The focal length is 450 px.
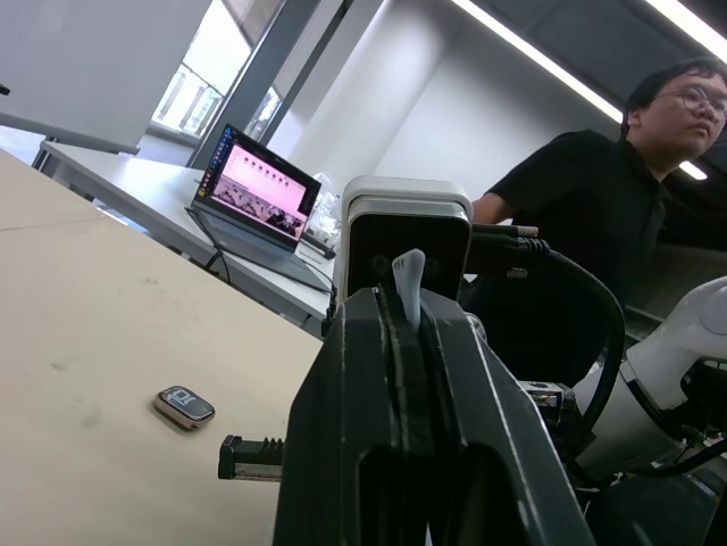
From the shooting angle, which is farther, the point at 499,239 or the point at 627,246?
the point at 627,246

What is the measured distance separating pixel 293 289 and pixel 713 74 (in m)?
0.992

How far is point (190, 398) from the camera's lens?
326 mm

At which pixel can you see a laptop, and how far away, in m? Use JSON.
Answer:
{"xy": [267, 209], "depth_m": 1.283}

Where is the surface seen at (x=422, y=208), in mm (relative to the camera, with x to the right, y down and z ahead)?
(19, -21, 142)

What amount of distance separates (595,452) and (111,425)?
11.94 inches

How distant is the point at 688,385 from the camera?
0.255 metres

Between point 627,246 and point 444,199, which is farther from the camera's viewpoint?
point 627,246

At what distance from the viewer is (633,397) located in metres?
0.271

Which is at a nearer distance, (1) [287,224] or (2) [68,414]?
(2) [68,414]

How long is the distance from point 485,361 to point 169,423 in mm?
296

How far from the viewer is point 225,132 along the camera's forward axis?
3.791 feet

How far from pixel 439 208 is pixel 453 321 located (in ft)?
0.249

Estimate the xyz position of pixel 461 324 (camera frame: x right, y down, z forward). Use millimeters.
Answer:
(16, 8, 72)

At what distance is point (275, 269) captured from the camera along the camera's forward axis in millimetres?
1049

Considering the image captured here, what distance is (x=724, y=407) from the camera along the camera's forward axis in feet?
0.796

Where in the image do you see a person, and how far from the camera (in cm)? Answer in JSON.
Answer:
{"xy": [591, 205], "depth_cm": 91.1}

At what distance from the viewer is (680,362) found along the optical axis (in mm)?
259

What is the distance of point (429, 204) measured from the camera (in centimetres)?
14.3
